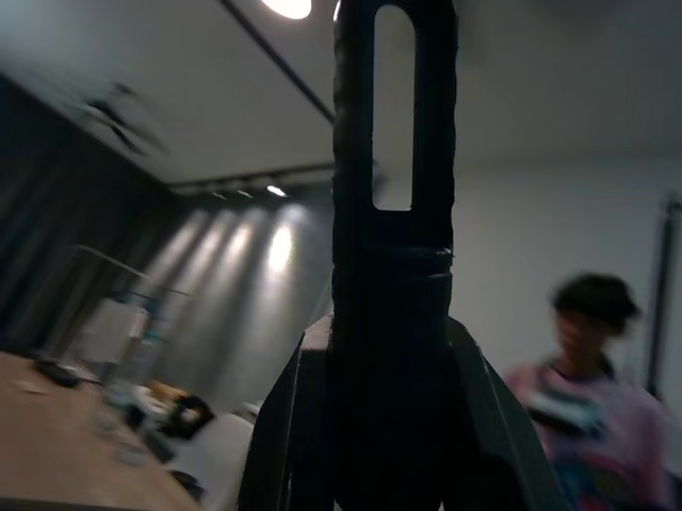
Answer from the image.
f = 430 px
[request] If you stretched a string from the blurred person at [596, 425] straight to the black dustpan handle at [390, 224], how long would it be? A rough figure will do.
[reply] 50 inches
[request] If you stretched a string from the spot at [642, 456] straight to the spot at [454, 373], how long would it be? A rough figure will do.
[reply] 49 inches
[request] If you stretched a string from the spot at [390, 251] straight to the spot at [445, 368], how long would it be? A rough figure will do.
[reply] 1 inch
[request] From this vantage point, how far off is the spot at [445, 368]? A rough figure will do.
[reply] 3 inches
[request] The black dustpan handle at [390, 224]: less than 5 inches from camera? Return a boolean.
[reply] True
